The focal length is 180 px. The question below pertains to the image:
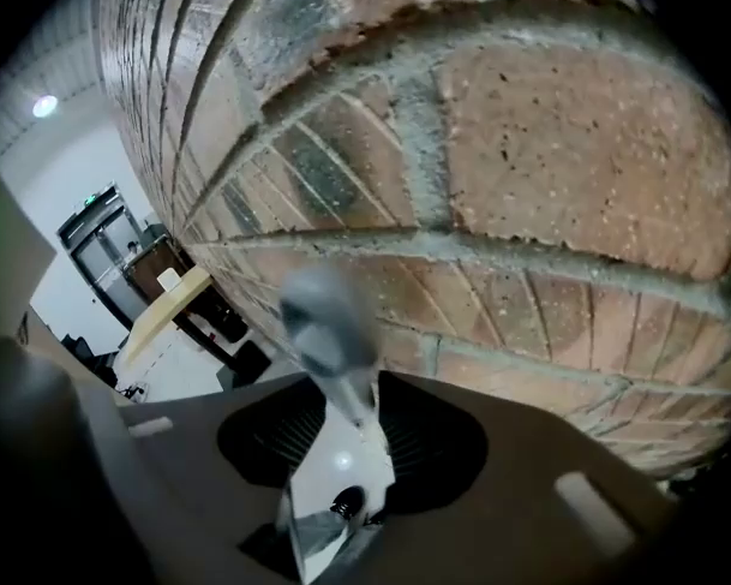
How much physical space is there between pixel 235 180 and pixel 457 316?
0.160 meters

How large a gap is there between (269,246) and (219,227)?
0.387 feet

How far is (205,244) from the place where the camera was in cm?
30.1

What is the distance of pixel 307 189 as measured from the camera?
0.073 metres

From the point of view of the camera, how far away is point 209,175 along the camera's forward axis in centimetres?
10.8

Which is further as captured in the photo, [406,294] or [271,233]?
[271,233]

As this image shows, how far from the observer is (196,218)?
8.57 inches

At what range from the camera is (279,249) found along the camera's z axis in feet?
0.420

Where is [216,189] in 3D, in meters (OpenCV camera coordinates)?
(-0.130, -0.090, 0.117)

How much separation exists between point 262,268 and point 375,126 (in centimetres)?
18.2

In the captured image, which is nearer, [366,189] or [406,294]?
[366,189]

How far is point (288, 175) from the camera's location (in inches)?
2.85

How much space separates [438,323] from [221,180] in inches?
7.26

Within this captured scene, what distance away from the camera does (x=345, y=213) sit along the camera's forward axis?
2.87 inches

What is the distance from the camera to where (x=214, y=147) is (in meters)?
0.080

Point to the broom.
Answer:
(324,329)

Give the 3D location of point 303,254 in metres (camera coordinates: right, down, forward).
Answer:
(-0.041, -0.025, 0.115)

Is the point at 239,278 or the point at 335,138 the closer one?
the point at 335,138
